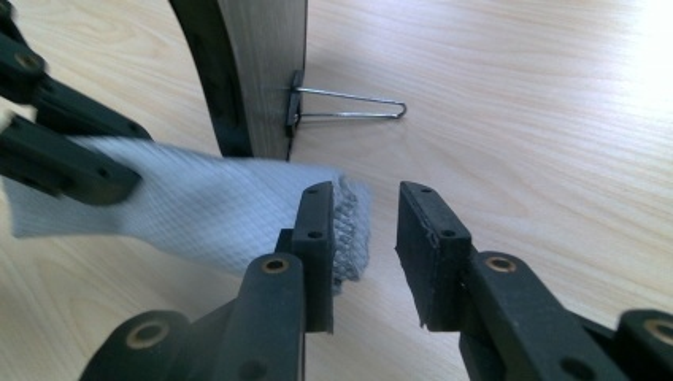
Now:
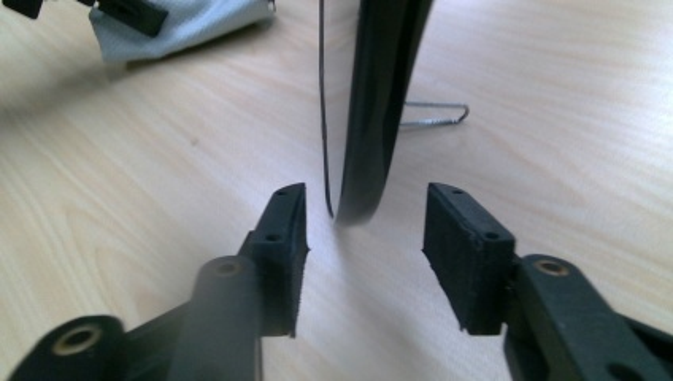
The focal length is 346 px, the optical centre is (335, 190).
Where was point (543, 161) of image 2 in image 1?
[490, 174]
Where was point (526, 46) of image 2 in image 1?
[471, 60]
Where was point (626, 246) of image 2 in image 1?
[564, 252]
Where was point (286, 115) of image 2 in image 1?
hidden
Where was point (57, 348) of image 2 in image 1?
on the gripper
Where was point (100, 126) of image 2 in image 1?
hidden
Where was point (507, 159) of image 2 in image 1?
[456, 175]
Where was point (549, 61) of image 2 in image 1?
[494, 73]
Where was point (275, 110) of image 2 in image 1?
hidden
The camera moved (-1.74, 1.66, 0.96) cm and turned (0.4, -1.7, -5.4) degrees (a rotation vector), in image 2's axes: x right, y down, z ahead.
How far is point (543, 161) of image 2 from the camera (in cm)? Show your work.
In image 1: (490, 174)
Lens distortion: small
With the camera's turn undone = (490, 174) rotated by (-0.4, 1.7, 5.4) degrees = (503, 192)
Shift in x = 503 − 543 = -40 px
Pixels from centre = 503 − 335 = 168 px
Depth = (focal length × move right − pixels from centre × move ahead) / shift = (346 × (-1.74) − 168 × 0.96) / (-40) = (-602.04 − 161.28) / (-40) = -763.32 / (-40) = 19.1 cm
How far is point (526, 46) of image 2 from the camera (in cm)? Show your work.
In image 1: (471, 60)
Lens distortion: small
With the camera's turn undone = (471, 60) rotated by (-0.4, 1.7, 5.4) degrees = (494, 75)
Shift in x = 494 − 526 = -32 px
Pixels from centre = 494 − 335 = 159 px
Depth = (focal length × move right − pixels from centre × move ahead) / shift = (346 × (-1.74) − 159 × 0.96) / (-32) = (-602.04 − 152.64) / (-32) = -754.68 / (-32) = 23.6 cm
